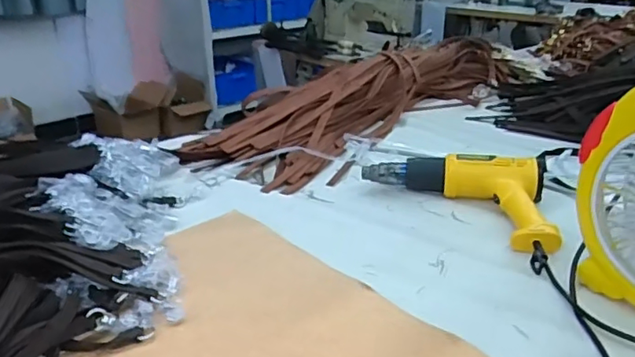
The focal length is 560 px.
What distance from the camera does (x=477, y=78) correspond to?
4.745 ft

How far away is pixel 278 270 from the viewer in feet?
2.374

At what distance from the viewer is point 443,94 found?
140.3 centimetres

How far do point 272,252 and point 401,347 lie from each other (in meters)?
0.245

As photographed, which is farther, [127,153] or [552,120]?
[552,120]

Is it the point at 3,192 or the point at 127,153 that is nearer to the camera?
the point at 3,192

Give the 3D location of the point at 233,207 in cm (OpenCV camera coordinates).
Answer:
(-13.1, 4.6, 87.5)

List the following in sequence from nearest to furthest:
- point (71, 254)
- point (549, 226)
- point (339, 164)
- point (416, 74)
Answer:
point (71, 254), point (549, 226), point (339, 164), point (416, 74)

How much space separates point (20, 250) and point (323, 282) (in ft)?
1.146

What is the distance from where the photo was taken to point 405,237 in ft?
2.582

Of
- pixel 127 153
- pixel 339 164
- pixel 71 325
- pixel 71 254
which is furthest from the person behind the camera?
pixel 339 164

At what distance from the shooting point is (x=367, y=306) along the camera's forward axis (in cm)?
65.1

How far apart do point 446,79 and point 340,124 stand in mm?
423

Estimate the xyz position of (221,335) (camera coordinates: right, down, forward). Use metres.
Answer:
(-0.105, 0.171, 0.614)

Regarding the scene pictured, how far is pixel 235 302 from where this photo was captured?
2.183 feet

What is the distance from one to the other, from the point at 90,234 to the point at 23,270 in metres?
0.083

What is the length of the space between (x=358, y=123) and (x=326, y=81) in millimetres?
122

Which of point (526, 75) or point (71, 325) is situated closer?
point (71, 325)

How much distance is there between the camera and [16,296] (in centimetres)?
59.3

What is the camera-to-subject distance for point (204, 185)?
0.956 meters

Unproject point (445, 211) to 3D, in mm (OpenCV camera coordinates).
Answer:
(195, 50, 859)

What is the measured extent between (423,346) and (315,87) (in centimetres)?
72.2

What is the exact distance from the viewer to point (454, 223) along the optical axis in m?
0.825
